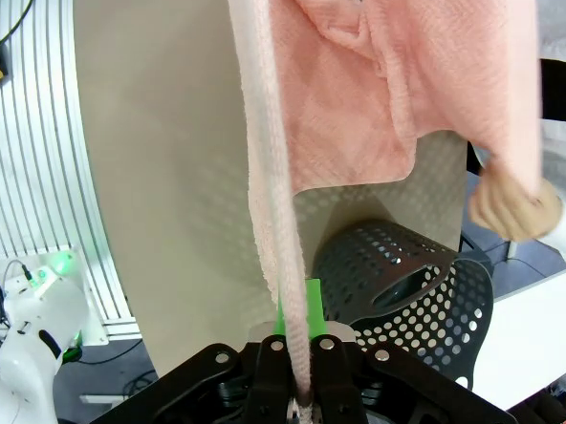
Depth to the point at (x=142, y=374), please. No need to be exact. Roughly 164 centimetres from the viewpoint.
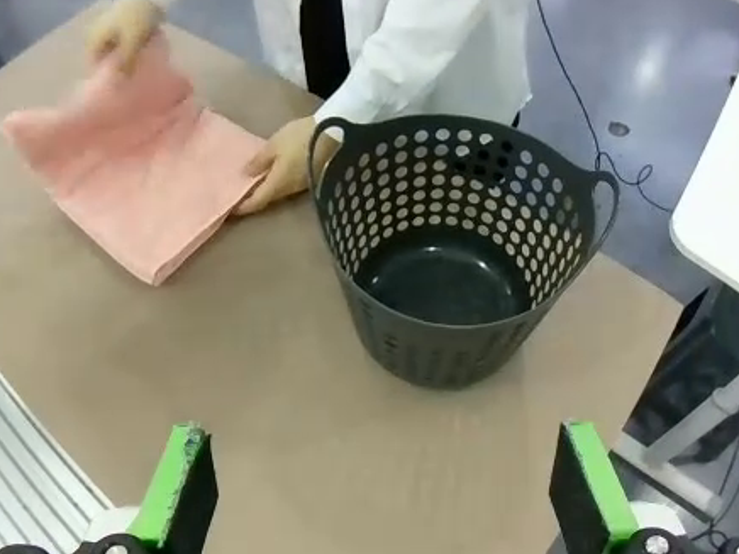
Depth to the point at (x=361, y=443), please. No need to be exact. Roughly 62 centimetres from the viewpoint.
